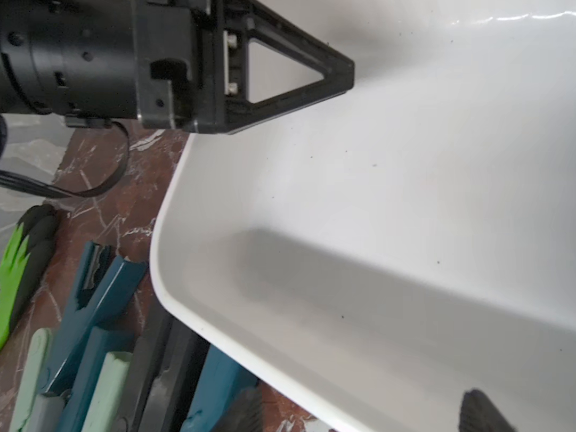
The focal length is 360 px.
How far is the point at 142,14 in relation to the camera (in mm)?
154

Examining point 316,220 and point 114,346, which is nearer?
point 316,220

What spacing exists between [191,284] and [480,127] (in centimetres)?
20.4

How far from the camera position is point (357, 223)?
0.24 meters

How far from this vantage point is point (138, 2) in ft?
0.50

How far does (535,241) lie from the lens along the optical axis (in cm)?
16.9

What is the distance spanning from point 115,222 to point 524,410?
435 mm

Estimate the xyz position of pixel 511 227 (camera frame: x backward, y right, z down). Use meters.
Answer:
(-0.178, 0.123, 0.006)

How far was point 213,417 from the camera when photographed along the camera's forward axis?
0.25m

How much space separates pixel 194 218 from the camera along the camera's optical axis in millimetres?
262

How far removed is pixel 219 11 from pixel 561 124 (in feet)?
0.61

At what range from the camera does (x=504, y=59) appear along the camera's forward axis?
0.669ft

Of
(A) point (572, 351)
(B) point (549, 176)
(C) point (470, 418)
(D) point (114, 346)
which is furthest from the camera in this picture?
(D) point (114, 346)

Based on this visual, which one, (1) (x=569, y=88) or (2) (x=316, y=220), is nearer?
(1) (x=569, y=88)

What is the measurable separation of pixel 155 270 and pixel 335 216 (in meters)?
0.12

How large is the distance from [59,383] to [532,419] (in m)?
0.39

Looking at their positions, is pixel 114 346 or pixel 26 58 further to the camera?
pixel 114 346

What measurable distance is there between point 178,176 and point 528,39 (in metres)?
0.24

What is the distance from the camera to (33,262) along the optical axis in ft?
1.71

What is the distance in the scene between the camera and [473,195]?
0.20 meters

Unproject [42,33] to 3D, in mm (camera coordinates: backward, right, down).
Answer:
(-172, -102, -73)

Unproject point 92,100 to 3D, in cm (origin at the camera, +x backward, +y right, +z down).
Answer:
(-18.6, -8.8, -5.1)

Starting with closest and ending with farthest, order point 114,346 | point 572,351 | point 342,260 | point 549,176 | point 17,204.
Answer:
point 572,351 → point 549,176 → point 342,260 → point 114,346 → point 17,204
